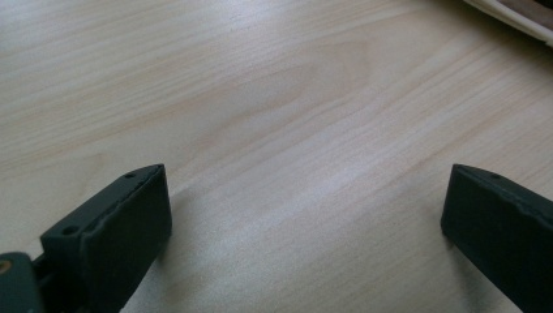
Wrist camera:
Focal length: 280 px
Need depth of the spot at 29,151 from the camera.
It's roughly 11.7 centimetres from the lens.
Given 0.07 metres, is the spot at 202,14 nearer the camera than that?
nope
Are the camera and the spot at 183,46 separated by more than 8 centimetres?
yep
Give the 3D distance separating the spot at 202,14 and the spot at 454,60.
Best guess: 13.3 centimetres.
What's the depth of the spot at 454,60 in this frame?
The spot at 454,60 sits about 13.9 centimetres away.
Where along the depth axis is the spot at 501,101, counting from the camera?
Maybe 12.8 centimetres.
